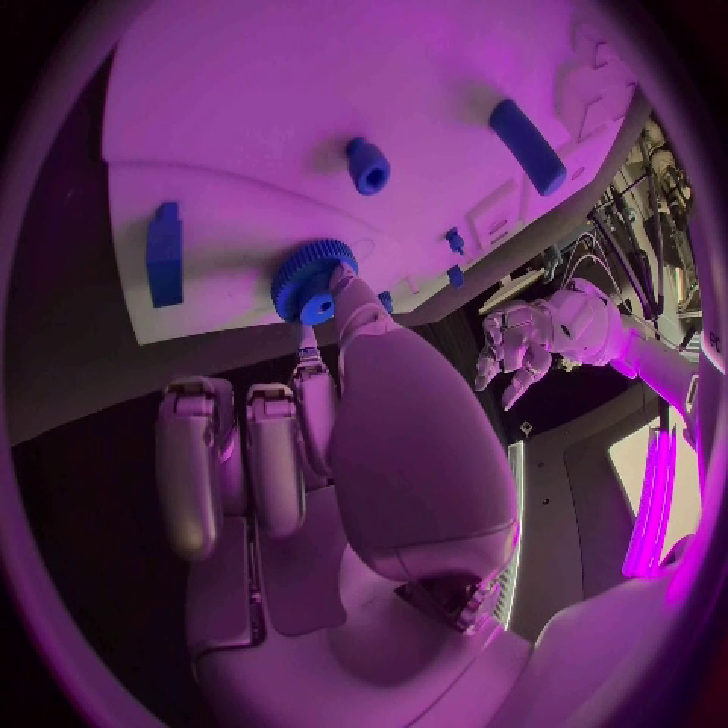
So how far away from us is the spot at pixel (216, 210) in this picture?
6.2 cm.
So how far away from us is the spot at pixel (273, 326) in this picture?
18.1 cm.
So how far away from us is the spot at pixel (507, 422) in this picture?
247.7 cm.
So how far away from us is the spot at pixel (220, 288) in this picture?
10.1 cm.
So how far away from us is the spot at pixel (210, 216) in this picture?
6.2 cm.
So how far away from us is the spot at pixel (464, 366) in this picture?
189.7 cm.
